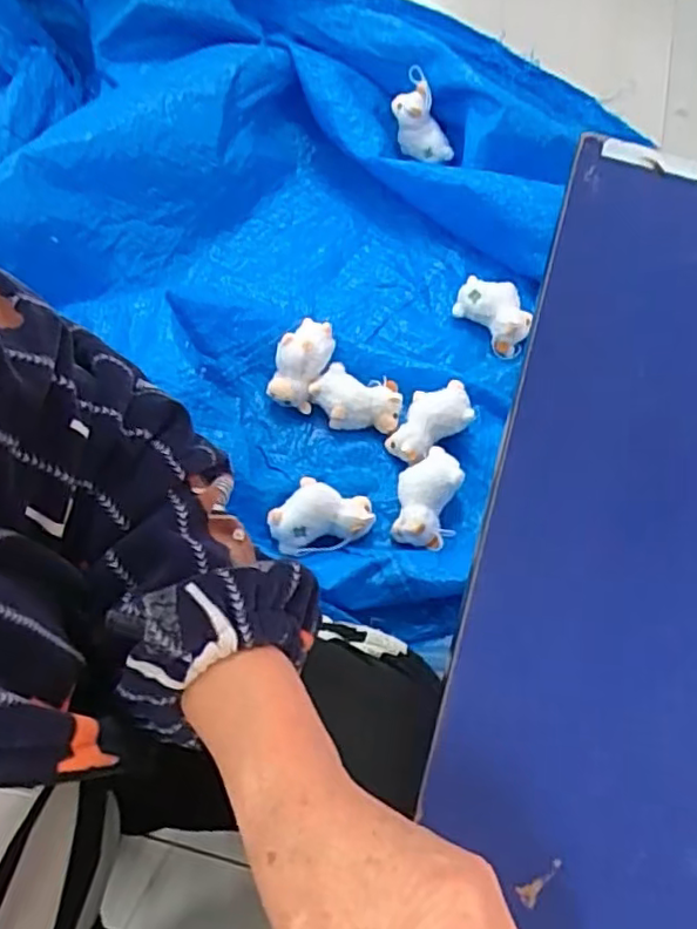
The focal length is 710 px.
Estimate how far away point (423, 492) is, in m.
0.870
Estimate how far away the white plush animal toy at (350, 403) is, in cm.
95.8
